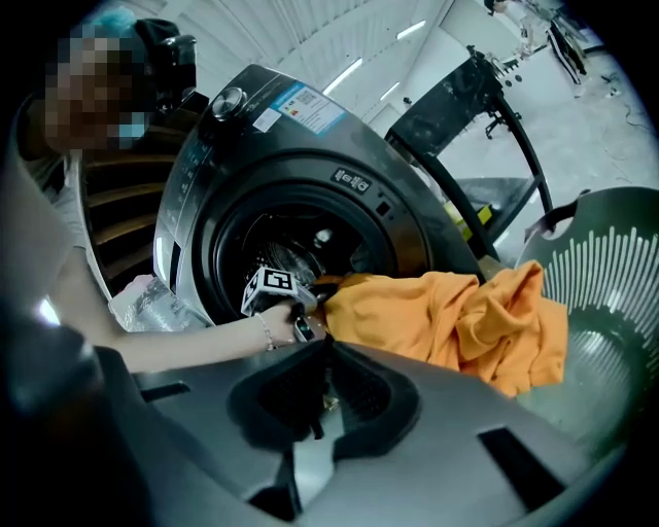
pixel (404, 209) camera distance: 22.6 cm
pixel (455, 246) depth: 24.5 cm
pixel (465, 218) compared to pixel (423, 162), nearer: pixel (423, 162)
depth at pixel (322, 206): 23.5 cm
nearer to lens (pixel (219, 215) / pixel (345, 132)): pixel (345, 132)
